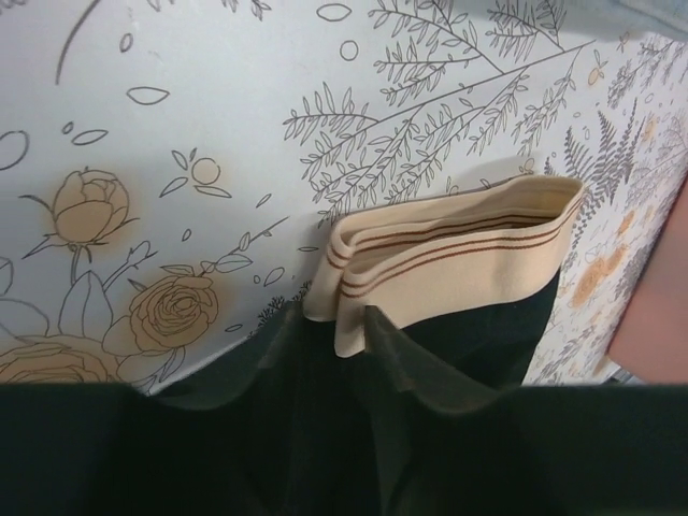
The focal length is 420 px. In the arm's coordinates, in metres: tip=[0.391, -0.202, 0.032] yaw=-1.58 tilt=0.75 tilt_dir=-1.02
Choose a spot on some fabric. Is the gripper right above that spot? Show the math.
Fabric: at (421, 260)
Spot straight below the gripper: (331, 312)
Error right in the picture ≈ 0.033 m
Error up in the picture ≈ 0.014 m
Picture right, in the arm's axes = (cos(yaw), sin(yaw)) = (cos(-1.58), sin(-1.58)) = (-0.009, -1.000)
Picture up, in the arm's axes = (-sin(yaw), cos(yaw)) = (1.000, -0.009)
Move = error right × picture right + error up × picture up = 0.033 × (-0.009, -1.000) + 0.014 × (1.000, -0.009) = (0.014, -0.033) m
Goal = tip + move = (0.391, -0.202) + (0.014, -0.033) = (0.405, -0.235) m
Distance to move = √(0.014² + (-0.033)²) = 0.036 m
Lined up (within 0.02 m)? 0.036 ≥ 0.02, so no
